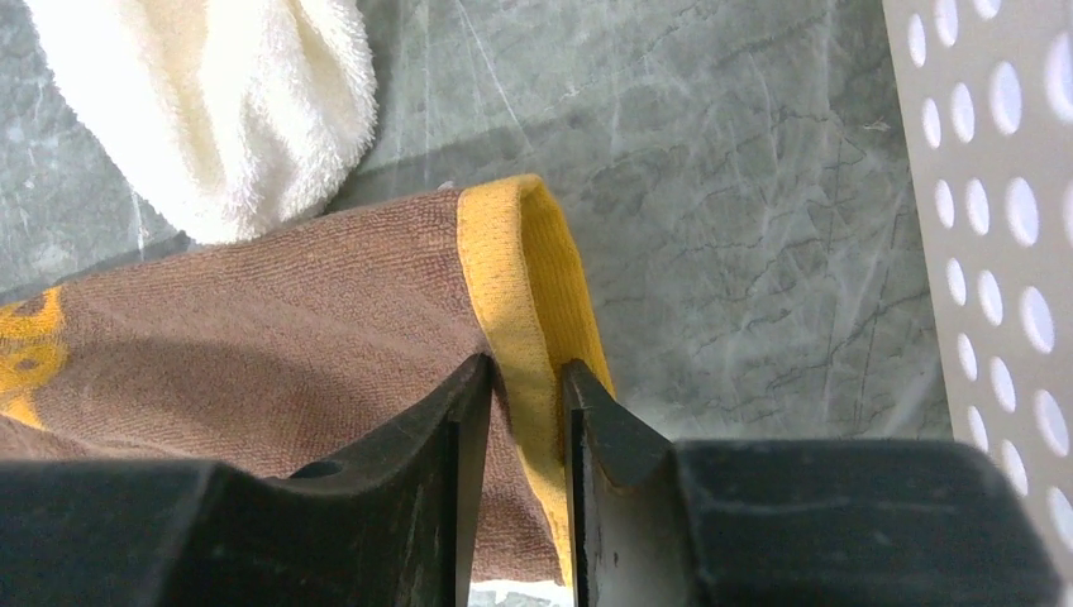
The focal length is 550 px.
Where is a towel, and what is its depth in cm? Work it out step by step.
Pixel: (218, 89)
Opposite edges: (81, 122), (373, 122)
Apparent size = 373 - 81 = 292 px
Real size ≈ 7.6 cm
Depth = focal length × real size / apparent size = 550 × 7.6 / 292 = 14.3 cm
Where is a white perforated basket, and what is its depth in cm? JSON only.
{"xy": [981, 51], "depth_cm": 7.3}
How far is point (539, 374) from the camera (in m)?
0.130
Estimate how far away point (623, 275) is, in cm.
14.6
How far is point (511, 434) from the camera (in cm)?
14.5
